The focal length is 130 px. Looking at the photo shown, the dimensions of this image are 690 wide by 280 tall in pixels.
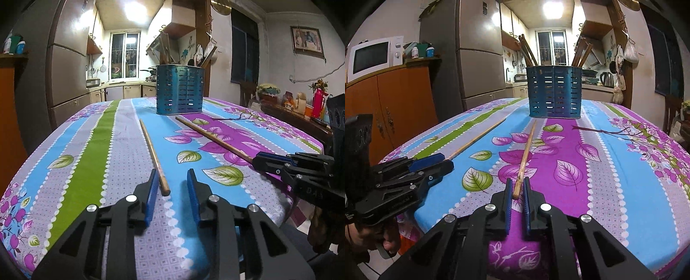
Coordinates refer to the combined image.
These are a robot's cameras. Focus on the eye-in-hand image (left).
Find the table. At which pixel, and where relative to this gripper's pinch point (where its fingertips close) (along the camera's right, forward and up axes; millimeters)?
(90,138), offset (-152, 81, 43)

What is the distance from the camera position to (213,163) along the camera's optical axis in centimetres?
15.6

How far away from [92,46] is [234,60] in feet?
8.107

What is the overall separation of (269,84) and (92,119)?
7.725 feet

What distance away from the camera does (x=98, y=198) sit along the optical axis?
99 millimetres

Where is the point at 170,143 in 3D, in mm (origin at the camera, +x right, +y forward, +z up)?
(-3, 200, -2)

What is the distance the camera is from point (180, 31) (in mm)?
1471

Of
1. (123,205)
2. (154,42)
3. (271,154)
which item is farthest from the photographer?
(154,42)

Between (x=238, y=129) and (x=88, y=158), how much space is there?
0.293 meters

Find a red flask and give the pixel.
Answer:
[318, 103]

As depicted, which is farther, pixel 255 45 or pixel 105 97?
pixel 105 97

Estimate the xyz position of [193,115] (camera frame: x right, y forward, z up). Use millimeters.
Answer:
(58, 362, 77)

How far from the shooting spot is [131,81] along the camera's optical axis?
2.900 meters

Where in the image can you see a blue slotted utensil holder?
(179, 89)

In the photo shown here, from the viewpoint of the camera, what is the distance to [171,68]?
301mm

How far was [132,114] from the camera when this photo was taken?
0.347m

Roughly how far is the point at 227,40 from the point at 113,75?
276.9 cm

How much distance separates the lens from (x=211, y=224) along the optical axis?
6.1 centimetres

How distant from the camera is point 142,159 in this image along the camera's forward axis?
0.525ft

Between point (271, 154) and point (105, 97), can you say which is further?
point (105, 97)
